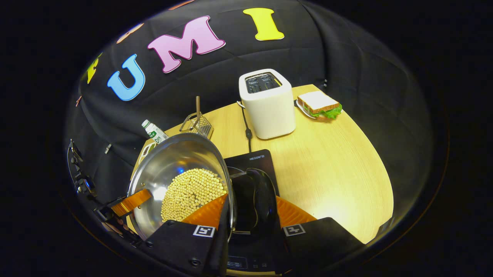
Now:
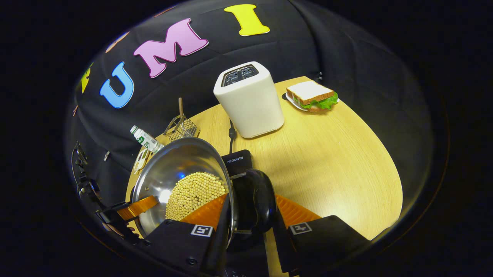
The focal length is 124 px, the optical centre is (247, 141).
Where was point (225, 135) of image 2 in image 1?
[240, 135]
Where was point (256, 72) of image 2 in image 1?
[275, 80]
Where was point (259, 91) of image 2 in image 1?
[279, 99]
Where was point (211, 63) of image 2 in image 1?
[226, 64]
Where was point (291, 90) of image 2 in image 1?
[302, 99]
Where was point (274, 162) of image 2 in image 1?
[287, 161]
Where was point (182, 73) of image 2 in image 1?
[196, 71]
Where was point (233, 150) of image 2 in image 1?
[252, 149]
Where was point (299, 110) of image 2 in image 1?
[308, 118]
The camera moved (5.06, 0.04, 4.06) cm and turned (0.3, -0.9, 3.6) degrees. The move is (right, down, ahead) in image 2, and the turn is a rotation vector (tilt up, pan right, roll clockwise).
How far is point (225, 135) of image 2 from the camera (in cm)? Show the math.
Same point in image 1: (240, 135)
Lens distortion: small
Corrected for the turn = (240, 135) rotated by (-0.3, 0.9, -3.6) degrees = (242, 136)
Disparity in x = 242 - 225 = 17 px
Pixels from centre = 242 - 247 = -5 px
Depth = (focal length · move right - pixels from centre · move ahead) / disparity = (124 · 5.06 - (-5) · 4.06) / 17 = (627.44 - (-20.3)) / 17 = 647.74 / 17 = 38.1 cm
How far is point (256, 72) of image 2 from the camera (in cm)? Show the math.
Same point in image 1: (275, 80)
Lens distortion: too large to triangulate
Estimated depth ≈ 23.8 cm
